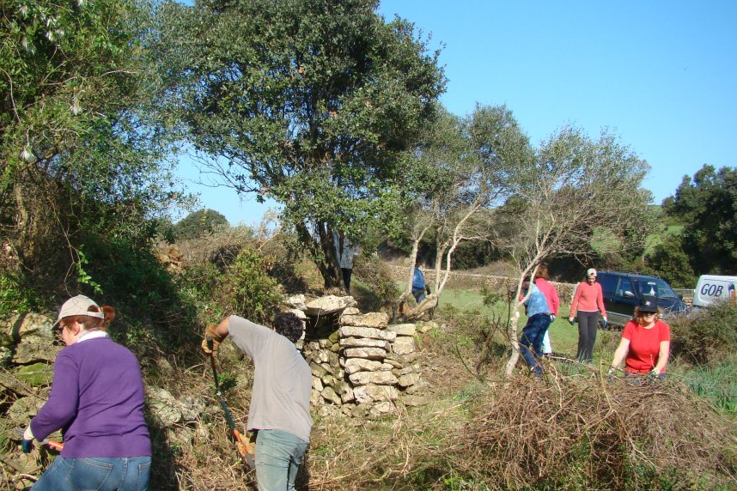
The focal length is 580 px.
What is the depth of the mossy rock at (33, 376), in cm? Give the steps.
Edge pixels: (13, 372), (52, 375)
Actual span ~ 33.0 cm
Span in pixels = sqrt((52 - 13)**2 + (375 - 372)**2) = 39 px
Distance = focal length * actual span / span in pixels = 580 * 33.0 / 39 = 490.8 cm
